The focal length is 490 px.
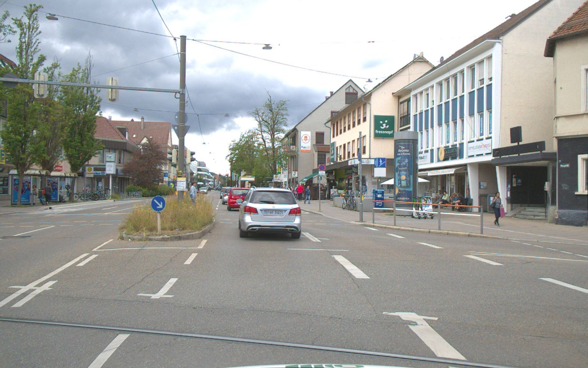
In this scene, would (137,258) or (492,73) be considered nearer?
(137,258)

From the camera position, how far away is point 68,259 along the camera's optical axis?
963 centimetres

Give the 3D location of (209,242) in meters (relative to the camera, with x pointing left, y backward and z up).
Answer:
(2.31, -12.77, -1.51)

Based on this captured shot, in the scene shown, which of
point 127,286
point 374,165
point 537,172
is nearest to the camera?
point 127,286

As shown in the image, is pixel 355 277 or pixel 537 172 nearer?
pixel 355 277

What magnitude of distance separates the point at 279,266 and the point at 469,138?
1075 inches

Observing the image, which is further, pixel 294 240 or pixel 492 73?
pixel 492 73

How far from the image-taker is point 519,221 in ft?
80.3

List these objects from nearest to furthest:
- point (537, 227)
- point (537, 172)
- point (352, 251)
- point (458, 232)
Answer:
1. point (352, 251)
2. point (458, 232)
3. point (537, 227)
4. point (537, 172)

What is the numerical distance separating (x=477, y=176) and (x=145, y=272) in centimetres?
2895

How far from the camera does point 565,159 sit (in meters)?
24.1

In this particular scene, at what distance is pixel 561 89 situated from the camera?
79.6ft

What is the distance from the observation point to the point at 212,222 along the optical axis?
17.4m

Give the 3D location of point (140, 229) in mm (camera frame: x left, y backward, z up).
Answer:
(4572, -14311, -1331)

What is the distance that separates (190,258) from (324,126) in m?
66.8

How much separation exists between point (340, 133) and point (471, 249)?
156 ft

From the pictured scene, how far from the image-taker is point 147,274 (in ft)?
26.5

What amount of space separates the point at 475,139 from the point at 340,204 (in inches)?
439

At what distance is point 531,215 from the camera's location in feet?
88.5

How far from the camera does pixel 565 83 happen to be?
24128 millimetres

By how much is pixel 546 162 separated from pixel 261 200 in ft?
69.7

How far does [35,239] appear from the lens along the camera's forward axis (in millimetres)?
13479

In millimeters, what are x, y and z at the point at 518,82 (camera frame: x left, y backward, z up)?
(-13326, -29956, 5664)
